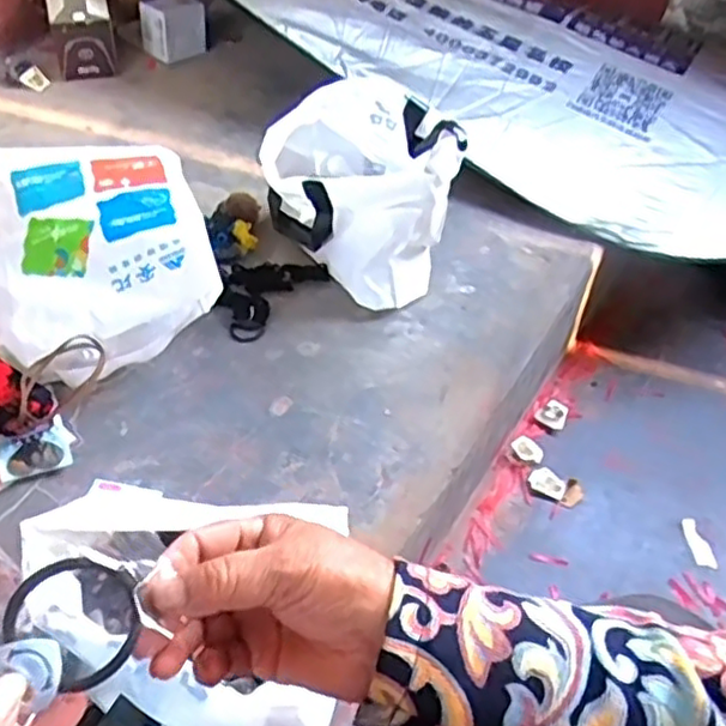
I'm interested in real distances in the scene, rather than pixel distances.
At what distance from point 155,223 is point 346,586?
710mm

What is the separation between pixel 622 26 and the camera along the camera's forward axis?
1632 mm

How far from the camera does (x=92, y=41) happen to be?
1492 millimetres

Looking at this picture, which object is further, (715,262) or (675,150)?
(675,150)

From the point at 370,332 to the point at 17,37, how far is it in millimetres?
1048

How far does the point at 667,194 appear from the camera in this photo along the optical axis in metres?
1.317

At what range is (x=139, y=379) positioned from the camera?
924mm

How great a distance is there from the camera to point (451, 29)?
5.162ft

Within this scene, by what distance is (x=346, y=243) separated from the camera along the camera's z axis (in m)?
1.014

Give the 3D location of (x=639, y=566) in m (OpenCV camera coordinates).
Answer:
(0.367, 0.271, 1.027)

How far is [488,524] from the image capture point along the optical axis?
105.1cm

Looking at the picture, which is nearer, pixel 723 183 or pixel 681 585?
pixel 681 585

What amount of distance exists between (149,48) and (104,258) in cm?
88.1

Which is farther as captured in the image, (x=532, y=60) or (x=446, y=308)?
(x=532, y=60)

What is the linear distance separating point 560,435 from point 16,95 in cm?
119.2

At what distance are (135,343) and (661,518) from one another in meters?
0.766

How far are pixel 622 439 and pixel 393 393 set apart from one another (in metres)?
0.444

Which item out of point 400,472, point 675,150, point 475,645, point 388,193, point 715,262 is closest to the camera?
point 475,645

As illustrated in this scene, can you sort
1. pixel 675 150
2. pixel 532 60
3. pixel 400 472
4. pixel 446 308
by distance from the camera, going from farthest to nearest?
1. pixel 532 60
2. pixel 675 150
3. pixel 446 308
4. pixel 400 472

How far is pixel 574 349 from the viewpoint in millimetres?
1334

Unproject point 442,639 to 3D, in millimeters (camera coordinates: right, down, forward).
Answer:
(33, 115, 316)

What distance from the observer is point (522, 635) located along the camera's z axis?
323 mm

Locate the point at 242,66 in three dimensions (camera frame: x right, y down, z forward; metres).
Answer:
(-0.260, -0.639, 1.655)
